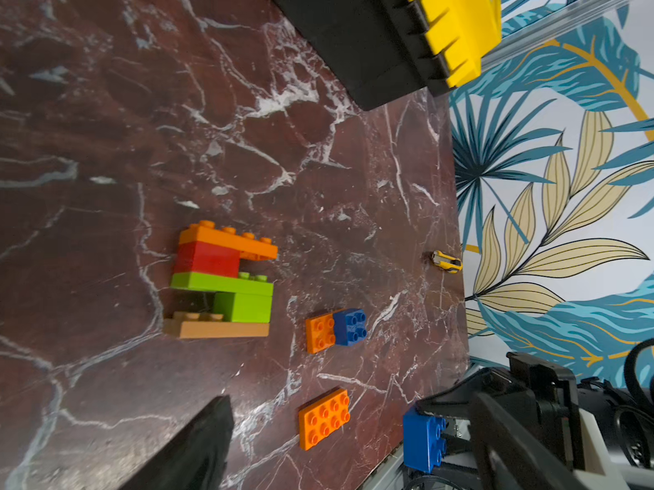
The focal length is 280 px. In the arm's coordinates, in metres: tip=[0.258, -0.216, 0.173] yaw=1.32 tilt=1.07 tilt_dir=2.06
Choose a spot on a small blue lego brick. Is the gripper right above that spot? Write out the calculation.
Small blue lego brick: at (423, 442)
Spot straight below the gripper: (162, 354)
Offset right in the picture ≈ 0.122 m
Offset up in the picture ≈ -0.061 m
Picture right, in the arm's axes = (cos(yaw), sin(yaw)) = (cos(1.32), sin(1.32)) = (0.248, 0.969)
Picture up, in the arm's axes = (-sin(yaw), cos(yaw)) = (-0.969, 0.248)
Move = offset right × picture right + offset up × picture up = 0.122 × (0.248, 0.969) + (-0.061) × (-0.969, 0.248) = (0.089, 0.103) m
New position = tip + move = (0.258, -0.216) + (0.089, 0.103) = (0.347, -0.113) m
Distance to move = √(0.089² + 0.103²) = 0.136 m
Lined up (within 0.02 m)? 0.136 ≥ 0.02, so no
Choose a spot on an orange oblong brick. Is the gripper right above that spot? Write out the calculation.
Orange oblong brick: at (255, 250)
Spot straight below the gripper: (162, 354)
Offset right in the picture ≈ 0.045 m
Offset up in the picture ≈ 0.068 m
Picture right, in the arm's axes = (cos(yaw), sin(yaw)) = (cos(1.32), sin(1.32)) = (0.248, 0.969)
Picture up, in the arm's axes = (-sin(yaw), cos(yaw)) = (-0.969, 0.248)
Move = offset right × picture right + offset up × picture up = 0.045 × (0.248, 0.969) + 0.068 × (-0.969, 0.248) = (-0.055, 0.060) m
New position = tip + move = (0.258, -0.216) + (-0.055, 0.060) = (0.203, -0.156) m
Distance to move = √((-0.055)² + 0.060²) = 0.081 m
Lined up (within 0.02 m)? 0.081 ≥ 0.02, so no
